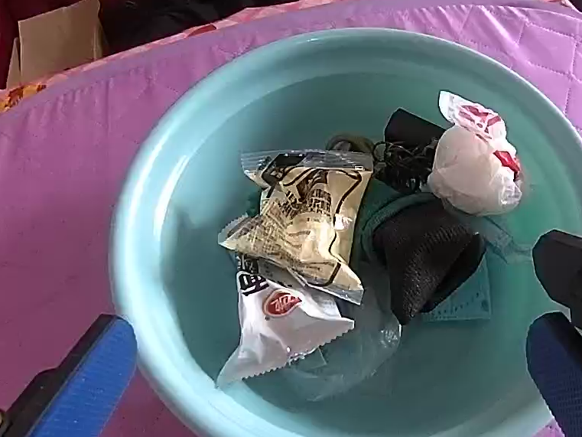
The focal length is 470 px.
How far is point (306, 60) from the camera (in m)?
0.304
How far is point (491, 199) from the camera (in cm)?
24.5
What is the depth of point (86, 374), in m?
0.091
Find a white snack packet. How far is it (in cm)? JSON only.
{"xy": [478, 173], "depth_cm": 24.4}
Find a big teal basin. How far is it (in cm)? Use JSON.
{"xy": [456, 401], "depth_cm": 23.9}
